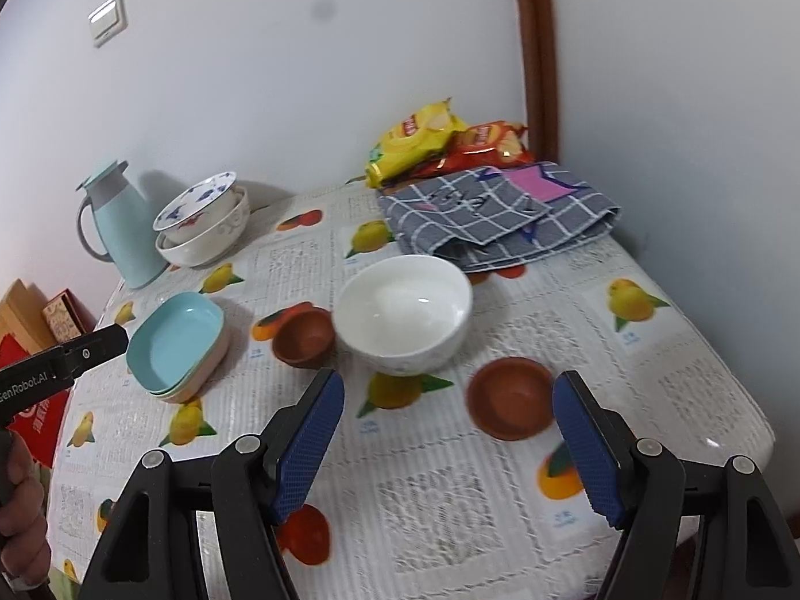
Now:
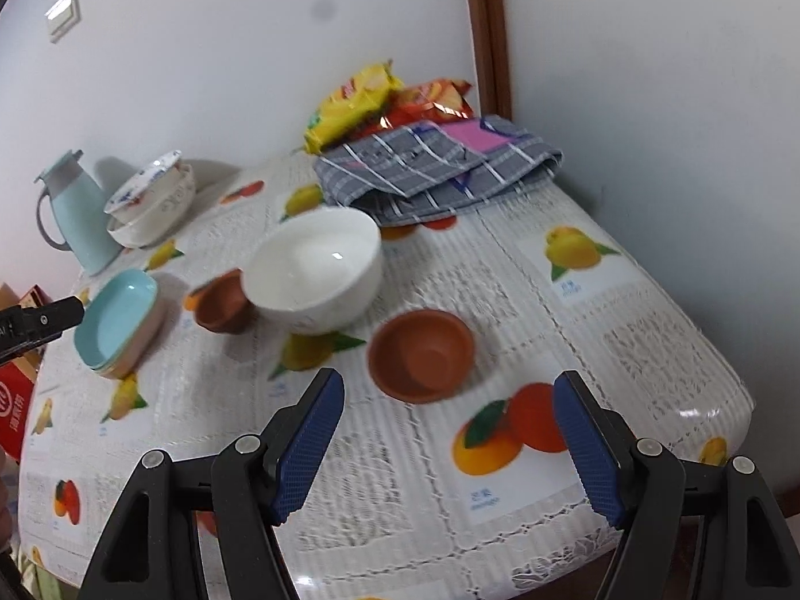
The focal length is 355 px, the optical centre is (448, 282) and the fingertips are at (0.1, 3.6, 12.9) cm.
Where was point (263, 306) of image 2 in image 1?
[362, 351]
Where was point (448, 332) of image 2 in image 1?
[533, 378]
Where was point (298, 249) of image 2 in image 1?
[383, 291]
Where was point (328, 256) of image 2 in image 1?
[415, 301]
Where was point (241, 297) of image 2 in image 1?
[323, 335]
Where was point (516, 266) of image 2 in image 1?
[584, 317]
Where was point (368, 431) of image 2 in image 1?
[461, 464]
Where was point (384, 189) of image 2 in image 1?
[461, 237]
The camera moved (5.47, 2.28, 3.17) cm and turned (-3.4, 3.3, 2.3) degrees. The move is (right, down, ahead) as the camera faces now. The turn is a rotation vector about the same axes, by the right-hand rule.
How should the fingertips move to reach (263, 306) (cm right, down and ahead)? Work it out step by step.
In image 1: (362, 351)
Lens distortion: too large to triangulate
Depth by eye ≈ 22.7 cm
Right of the camera ≈ -13.1 cm
Down from the camera ≈ 1.7 cm
Offset = (right, down, depth) - fingertips = (-13.1, 1.7, 22.7) - (0.1, 3.6, 12.9) = (-13.2, -1.9, 9.8) cm
Would closing now pinch that exact spot? no
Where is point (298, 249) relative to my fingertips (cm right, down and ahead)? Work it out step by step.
In image 1: (383, 291)
Lens distortion: too large to triangulate
Depth by eye ≈ 30.8 cm
Right of the camera ≈ -13.9 cm
Down from the camera ≈ -3.1 cm
Offset = (right, down, depth) - fingertips = (-13.9, -3.1, 30.8) - (0.1, 3.6, 12.9) = (-14.0, -6.7, 17.9) cm
Would closing now pinch that exact spot? no
